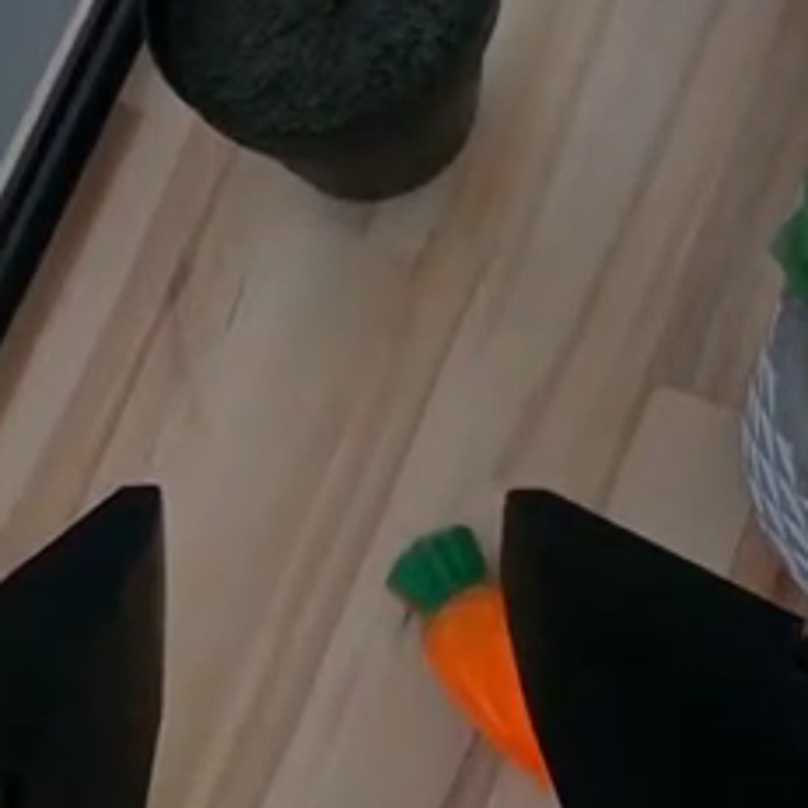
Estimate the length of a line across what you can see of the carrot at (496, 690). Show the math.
Physical size ≈ 8.0 cm
Endpoints: (421, 540), (540, 778)
Size in the image = √((540 - 421)² + (778 - 540)²) = 266 px
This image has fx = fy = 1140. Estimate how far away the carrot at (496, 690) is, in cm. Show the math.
Distance = focal length · physical size / size in the image = 1140 · 8.0 / 266 = 34.3 cm
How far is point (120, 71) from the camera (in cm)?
49.0
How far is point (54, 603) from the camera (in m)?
0.079
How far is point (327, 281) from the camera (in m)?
0.436
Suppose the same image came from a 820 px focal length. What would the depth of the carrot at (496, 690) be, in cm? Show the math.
Distance = focal length · physical size / size in the image = 820 · 8.0 / 266 = 24.7 cm
